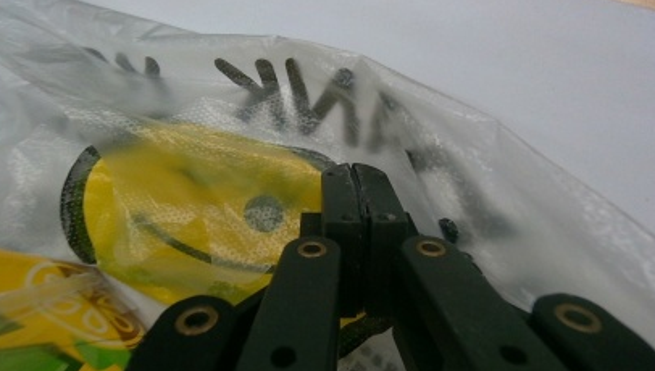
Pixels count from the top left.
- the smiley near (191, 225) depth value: 4.2 inches
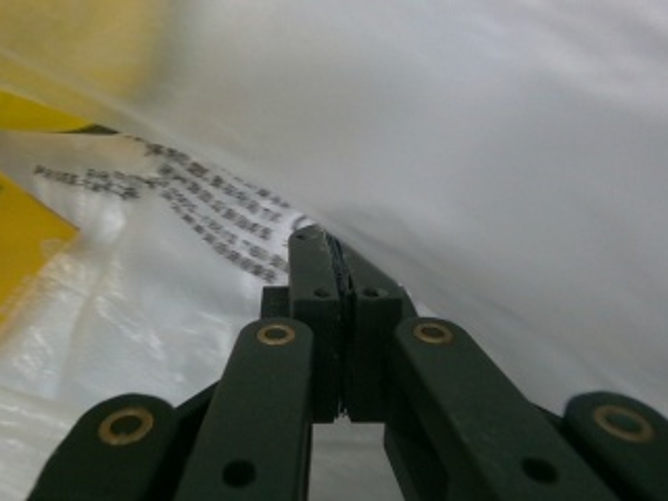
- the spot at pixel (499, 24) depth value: 5.8 inches
